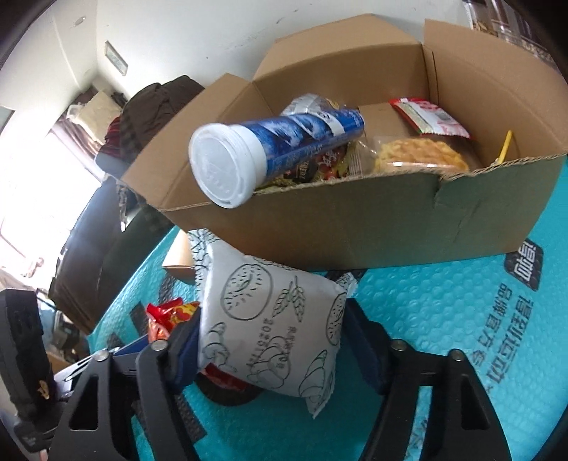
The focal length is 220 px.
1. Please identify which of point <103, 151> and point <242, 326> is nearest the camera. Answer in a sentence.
Point <242, 326> is nearer the lens.
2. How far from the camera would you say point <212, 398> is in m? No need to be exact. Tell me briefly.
About 0.13m from the camera.
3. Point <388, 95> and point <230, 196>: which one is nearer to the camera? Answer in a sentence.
Point <230, 196> is closer to the camera.
